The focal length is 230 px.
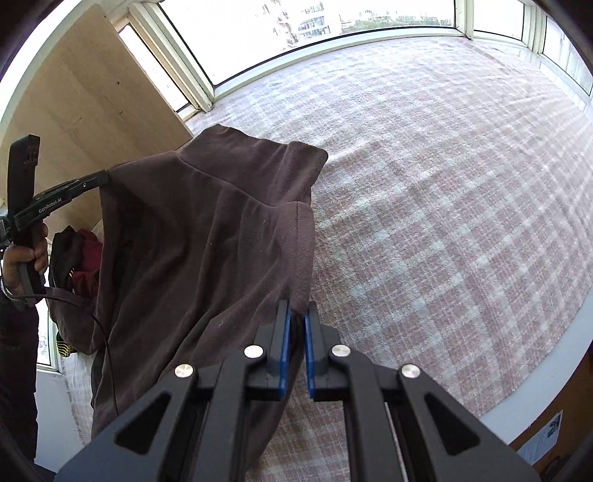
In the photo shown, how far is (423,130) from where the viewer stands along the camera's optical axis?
252mm

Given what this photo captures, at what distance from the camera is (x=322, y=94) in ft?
1.173

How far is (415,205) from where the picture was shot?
220mm

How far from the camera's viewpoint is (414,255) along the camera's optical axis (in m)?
0.205

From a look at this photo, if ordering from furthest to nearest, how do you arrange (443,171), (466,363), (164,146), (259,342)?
(164,146), (443,171), (466,363), (259,342)

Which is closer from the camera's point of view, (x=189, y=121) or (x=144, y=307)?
(x=144, y=307)

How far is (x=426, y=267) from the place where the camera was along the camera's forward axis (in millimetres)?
197

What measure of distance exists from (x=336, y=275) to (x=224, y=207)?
0.126 metres

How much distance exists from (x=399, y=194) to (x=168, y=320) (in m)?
0.275

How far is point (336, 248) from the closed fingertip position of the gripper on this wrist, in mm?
114

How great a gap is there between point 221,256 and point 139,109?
35.4 cm

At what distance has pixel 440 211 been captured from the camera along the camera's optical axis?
20.9 centimetres

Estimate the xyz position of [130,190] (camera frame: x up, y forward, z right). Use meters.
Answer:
(0.058, 0.185, -0.174)

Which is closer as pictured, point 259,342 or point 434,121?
point 259,342

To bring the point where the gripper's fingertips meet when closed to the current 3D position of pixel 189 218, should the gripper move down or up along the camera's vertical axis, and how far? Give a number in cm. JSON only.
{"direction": "up", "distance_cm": 6.4}

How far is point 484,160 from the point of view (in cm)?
21.0

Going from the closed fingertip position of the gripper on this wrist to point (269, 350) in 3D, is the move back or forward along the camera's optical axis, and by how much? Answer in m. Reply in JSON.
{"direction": "back", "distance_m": 0.051}

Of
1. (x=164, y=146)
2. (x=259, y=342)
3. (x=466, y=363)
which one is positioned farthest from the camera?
(x=164, y=146)

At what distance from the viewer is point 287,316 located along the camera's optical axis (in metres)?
0.102

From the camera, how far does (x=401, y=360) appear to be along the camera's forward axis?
17.3 cm

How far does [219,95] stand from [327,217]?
1.343 ft

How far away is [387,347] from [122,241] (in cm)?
29.6

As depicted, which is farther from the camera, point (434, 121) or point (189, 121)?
point (189, 121)

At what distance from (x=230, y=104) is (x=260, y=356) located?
1.707ft

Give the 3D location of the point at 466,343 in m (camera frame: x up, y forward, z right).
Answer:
(-0.094, 0.159, 0.163)

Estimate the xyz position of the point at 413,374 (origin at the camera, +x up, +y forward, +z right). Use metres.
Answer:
(-0.043, 0.060, 0.039)

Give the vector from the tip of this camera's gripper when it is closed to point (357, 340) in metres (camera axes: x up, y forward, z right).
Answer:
(-0.051, 0.062, 0.054)
